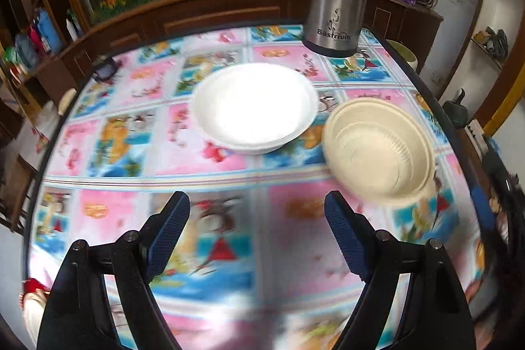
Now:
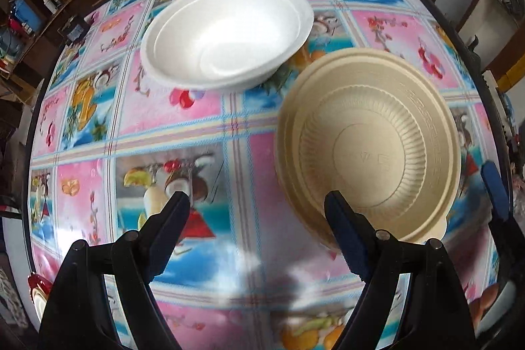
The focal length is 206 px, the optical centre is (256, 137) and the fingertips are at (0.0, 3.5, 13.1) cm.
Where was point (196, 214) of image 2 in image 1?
[223, 242]
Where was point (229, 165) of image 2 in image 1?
[252, 205]
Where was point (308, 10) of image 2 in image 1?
[314, 95]
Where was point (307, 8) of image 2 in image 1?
[313, 93]
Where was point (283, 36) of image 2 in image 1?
[296, 117]
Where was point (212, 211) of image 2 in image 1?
[237, 239]
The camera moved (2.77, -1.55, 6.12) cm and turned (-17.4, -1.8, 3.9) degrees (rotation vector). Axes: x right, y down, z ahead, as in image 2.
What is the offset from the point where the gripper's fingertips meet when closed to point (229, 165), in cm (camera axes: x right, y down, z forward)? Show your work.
Same point in image 1: (252, 205)
Lens distortion: small
Without the rotation = (252, 205) rotated by (17.4, 1.8, -3.9) degrees = (261, 140)
Parallax in x = 261 - 229 = 32 px
Pixels from centre = 261 - 256 = 5 px
Depth = (focal length * move right - pixels from centre * move ahead) / parallax = (206 * 2.77 - 5 * 6.12) / 32 = (570.62 - 30.6) / 32 = 540.02 / 32 = 16.9 cm
Right of the camera = (x - centre x) * depth / focal length = (229 - 256) * 16.9 / 206 = -2.2 cm
Down from the camera = (y - centre y) * depth / focal length = (165 - 137) * 16.9 / 206 = 2.3 cm
From the fingertips = (right, down, depth) - fingertips = (-2.2, 2.3, 16.9) - (0.0, 3.5, 13.1) = (-2.2, -1.2, 3.8) cm
Between the fingers? no
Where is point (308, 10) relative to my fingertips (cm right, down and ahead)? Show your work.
Same point in image 1: (314, 95)
Lens distortion: too large to triangulate
Estimated depth ≈ 14.0 cm
Right of the camera ≈ 4.2 cm
Down from the camera ≈ -10.3 cm
From the fingertips = (right, down, depth) - fingertips = (4.2, -10.3, 14.0) - (0.0, 3.5, 13.1) = (4.2, -13.8, 0.9) cm
Between the fingers? no
